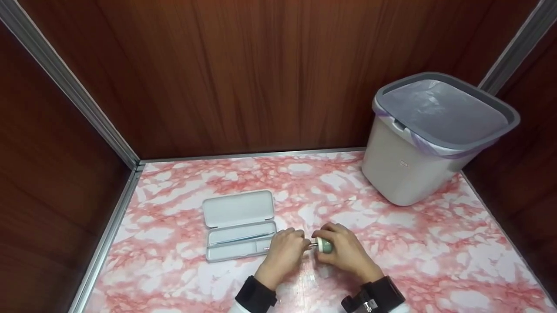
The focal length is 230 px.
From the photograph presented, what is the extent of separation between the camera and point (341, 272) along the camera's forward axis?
585mm

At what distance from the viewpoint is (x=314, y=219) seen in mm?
683

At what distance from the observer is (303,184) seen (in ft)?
2.509

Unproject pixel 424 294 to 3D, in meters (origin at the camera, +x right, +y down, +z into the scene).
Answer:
(0.359, 0.325, 0.548)

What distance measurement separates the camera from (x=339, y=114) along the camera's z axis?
765 mm

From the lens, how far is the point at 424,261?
0.596 m

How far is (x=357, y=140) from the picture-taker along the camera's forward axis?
0.853 meters

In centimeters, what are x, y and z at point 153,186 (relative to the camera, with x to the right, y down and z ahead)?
(-41.4, 9.7, 78.5)

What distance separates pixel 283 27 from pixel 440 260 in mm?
714

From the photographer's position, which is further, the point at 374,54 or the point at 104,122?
the point at 104,122

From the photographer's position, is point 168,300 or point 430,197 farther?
point 430,197

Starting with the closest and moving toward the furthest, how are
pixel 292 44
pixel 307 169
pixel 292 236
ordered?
1. pixel 292 236
2. pixel 292 44
3. pixel 307 169

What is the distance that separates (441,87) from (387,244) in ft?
1.486

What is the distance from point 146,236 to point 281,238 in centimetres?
41.5

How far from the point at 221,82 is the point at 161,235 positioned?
1.574 ft

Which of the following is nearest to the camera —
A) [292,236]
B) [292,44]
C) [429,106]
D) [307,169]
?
[292,236]

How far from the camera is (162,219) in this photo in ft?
2.313

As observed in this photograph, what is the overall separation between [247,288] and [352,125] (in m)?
0.606

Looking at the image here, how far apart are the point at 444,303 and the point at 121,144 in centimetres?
104.8

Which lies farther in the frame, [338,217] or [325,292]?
[338,217]

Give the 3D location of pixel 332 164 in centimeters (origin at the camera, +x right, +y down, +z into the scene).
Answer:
(20.8, 2.1, 81.1)

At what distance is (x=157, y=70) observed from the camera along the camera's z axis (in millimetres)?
628

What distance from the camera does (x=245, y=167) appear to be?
822mm
